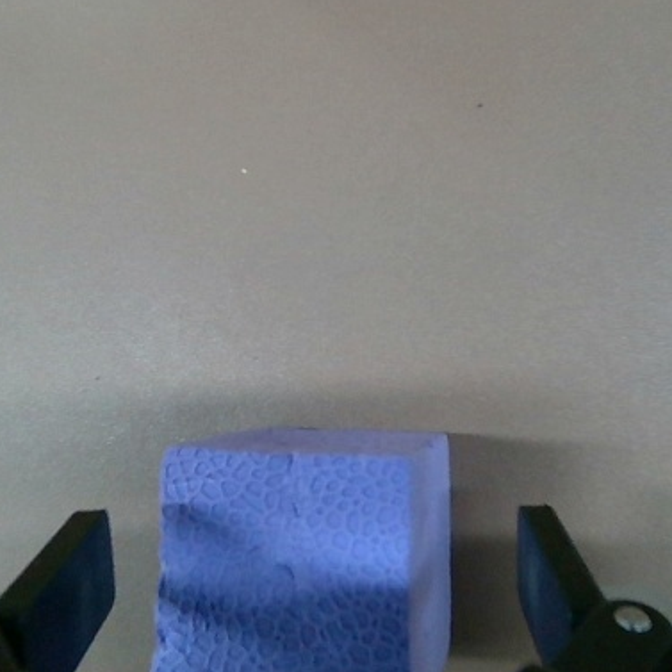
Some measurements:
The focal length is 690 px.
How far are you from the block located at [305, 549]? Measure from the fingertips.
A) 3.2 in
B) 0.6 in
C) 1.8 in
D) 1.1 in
B
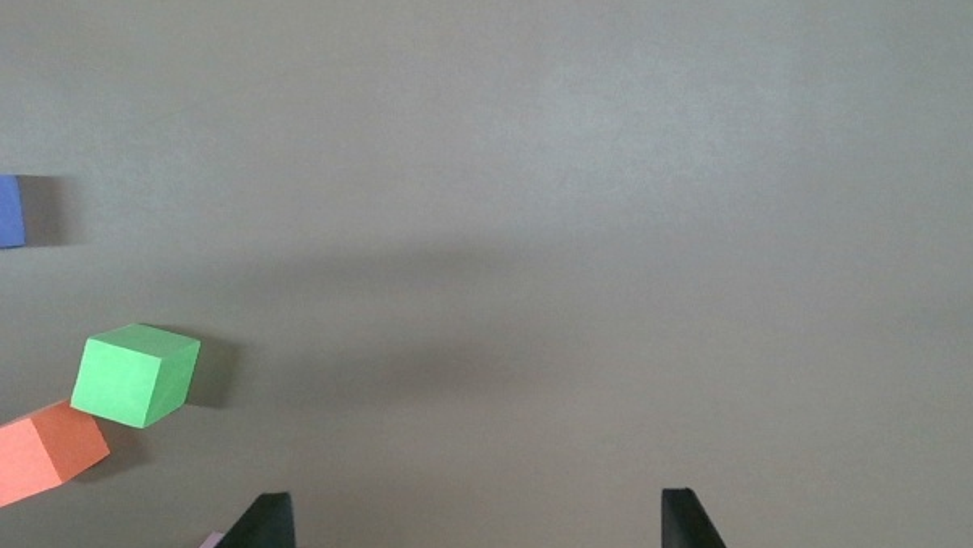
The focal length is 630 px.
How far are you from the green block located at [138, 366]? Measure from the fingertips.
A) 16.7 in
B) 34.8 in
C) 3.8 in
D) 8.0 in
A
